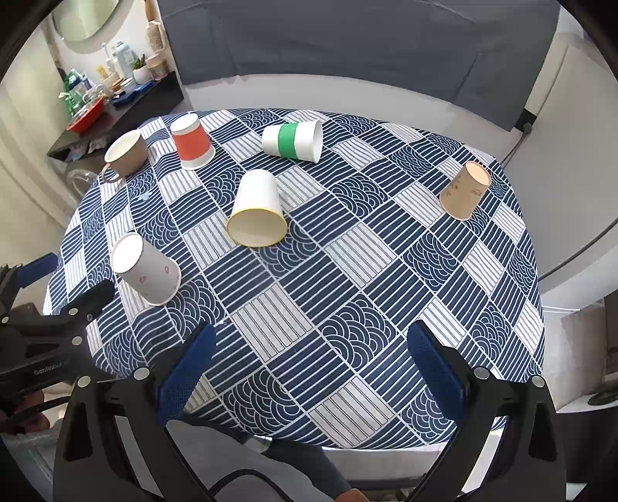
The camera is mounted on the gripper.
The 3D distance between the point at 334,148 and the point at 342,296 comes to 27.7 cm.
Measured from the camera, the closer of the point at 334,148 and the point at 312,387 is the point at 312,387.
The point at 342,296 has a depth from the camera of 29.4 cm.
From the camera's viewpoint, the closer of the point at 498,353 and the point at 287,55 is the point at 498,353.
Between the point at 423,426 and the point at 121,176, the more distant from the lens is the point at 121,176.
